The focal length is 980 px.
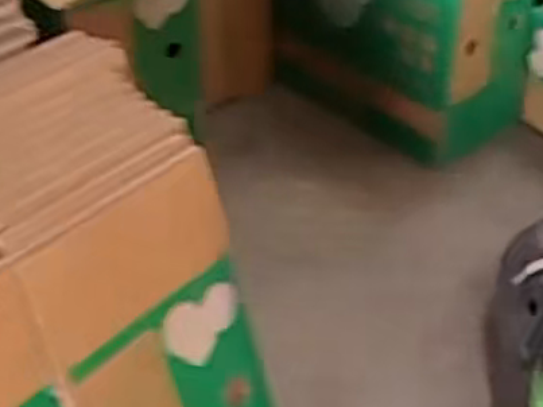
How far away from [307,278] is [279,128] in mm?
228

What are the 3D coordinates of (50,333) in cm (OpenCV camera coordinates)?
(-11.1, 6.5, 51.1)

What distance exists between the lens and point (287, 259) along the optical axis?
0.86 m

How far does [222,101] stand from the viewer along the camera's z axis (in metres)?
1.03

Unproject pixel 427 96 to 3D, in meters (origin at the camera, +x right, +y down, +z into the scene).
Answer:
(0.152, -0.104, 0.948)

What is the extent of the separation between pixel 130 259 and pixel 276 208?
401 mm

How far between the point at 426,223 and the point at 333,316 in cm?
15.4

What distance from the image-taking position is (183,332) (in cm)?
57.1

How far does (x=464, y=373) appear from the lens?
80.1cm

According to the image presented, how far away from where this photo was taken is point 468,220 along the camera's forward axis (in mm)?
920

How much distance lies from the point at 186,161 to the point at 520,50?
1.744 feet

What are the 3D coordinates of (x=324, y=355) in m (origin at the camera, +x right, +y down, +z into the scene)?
(0.042, 0.118, 0.792)

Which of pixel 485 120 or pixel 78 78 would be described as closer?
pixel 78 78

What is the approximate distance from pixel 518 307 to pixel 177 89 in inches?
13.95

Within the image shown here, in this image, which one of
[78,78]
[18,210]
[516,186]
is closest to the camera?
[18,210]

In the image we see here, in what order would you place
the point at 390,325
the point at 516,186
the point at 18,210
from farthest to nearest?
1. the point at 516,186
2. the point at 390,325
3. the point at 18,210

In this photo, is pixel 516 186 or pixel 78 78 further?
pixel 516 186

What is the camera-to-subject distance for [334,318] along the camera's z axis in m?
0.82

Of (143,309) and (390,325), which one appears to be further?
(390,325)

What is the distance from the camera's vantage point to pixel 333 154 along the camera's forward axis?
1016 millimetres

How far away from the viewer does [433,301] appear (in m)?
0.85

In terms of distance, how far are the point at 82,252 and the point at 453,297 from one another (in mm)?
428

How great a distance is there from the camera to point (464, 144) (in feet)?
3.21
